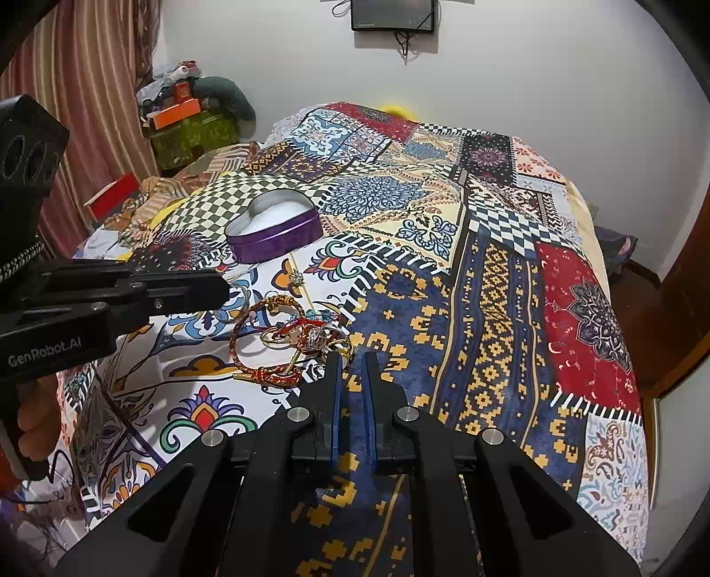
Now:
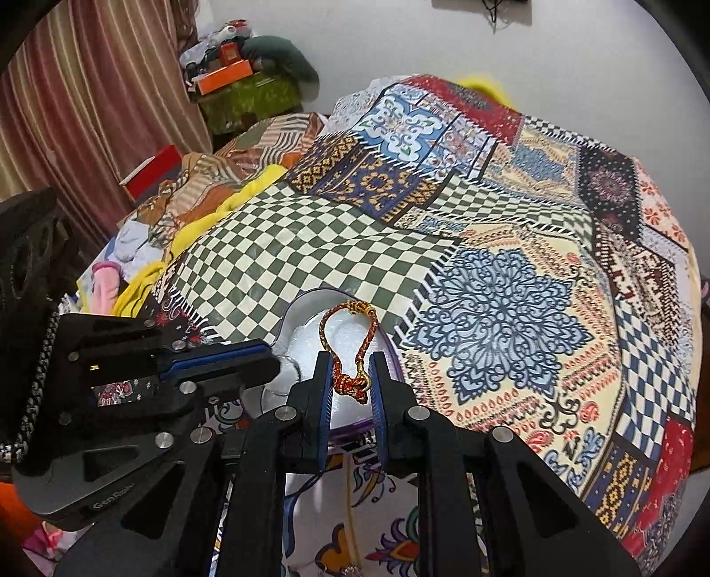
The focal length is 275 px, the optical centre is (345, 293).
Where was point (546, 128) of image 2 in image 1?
[436, 129]
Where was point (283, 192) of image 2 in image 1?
[240, 175]
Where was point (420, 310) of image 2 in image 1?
[326, 200]
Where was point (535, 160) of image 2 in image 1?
[423, 149]
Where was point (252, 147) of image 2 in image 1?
[202, 172]
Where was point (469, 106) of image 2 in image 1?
[372, 120]
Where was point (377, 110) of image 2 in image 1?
[302, 125]
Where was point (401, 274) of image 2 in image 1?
[314, 189]
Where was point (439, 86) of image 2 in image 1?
[350, 108]
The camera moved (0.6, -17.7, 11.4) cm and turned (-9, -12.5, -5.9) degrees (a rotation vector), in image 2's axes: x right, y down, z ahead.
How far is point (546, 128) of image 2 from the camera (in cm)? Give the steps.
Same point in image 1: (436, 129)
Lens distortion: too large to triangulate
Estimated depth ≈ 40.4 cm
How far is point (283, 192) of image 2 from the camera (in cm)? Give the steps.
Same point in image 1: (240, 175)
Lens distortion: too large to triangulate
Estimated depth ≈ 32.4 cm
